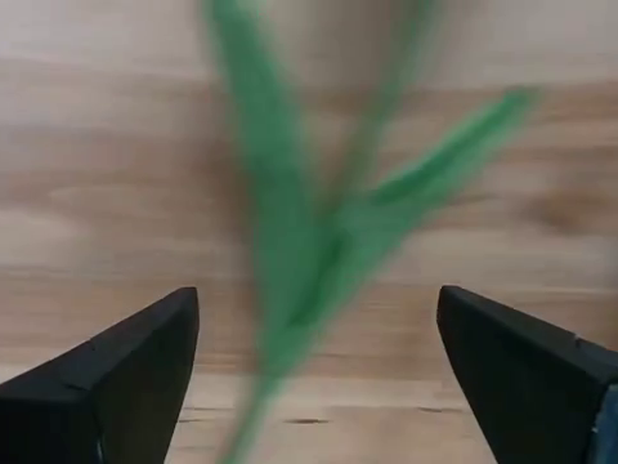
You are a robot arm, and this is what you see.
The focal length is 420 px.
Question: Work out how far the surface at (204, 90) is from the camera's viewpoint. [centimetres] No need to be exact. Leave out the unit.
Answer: 10

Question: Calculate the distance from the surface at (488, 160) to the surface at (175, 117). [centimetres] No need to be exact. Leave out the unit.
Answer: 8

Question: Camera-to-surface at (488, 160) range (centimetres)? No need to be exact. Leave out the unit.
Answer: 11

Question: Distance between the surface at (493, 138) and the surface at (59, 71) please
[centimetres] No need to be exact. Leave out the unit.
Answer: 11

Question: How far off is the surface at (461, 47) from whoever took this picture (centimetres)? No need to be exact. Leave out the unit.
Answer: 10

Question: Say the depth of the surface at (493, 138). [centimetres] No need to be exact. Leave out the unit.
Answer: 11

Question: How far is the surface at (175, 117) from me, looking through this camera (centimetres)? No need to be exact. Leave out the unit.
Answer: 10

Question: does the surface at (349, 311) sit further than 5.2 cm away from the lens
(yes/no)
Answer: yes

